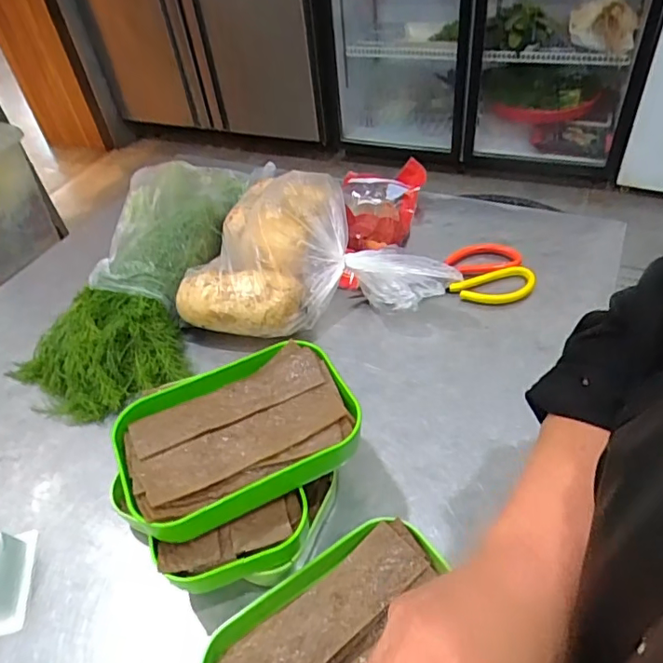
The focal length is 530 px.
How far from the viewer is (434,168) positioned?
226.7 cm

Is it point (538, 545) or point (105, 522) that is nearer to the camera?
point (538, 545)

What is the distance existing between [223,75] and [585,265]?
2087 mm

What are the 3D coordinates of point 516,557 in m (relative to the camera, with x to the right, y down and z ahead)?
(0.091, 0.111, 0.262)

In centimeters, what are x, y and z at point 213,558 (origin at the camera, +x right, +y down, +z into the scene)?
(-8.7, 16.7, 39.4)

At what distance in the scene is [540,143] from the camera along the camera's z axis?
2.051m

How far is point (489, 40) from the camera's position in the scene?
176.9cm

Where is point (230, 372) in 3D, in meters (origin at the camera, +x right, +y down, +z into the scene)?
(-0.089, 0.036, 0.472)

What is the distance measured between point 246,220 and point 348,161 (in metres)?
1.975

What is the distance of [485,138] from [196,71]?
4.270 ft

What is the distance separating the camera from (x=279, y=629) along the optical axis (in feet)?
1.283

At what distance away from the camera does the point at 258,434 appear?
427mm

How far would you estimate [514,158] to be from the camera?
215.3 centimetres

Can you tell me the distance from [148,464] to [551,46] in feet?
6.164

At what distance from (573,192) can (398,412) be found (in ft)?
6.240

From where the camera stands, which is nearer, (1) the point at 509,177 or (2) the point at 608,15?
(2) the point at 608,15

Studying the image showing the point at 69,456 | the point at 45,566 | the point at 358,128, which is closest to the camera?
the point at 45,566

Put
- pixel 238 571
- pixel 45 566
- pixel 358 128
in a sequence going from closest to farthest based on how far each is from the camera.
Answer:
pixel 238 571, pixel 45 566, pixel 358 128

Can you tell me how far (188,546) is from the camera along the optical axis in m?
0.400

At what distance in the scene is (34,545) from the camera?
1.572 feet

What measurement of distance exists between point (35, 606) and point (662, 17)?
6.203 ft

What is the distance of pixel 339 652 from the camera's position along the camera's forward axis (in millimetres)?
378

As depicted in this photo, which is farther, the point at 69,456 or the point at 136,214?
the point at 136,214
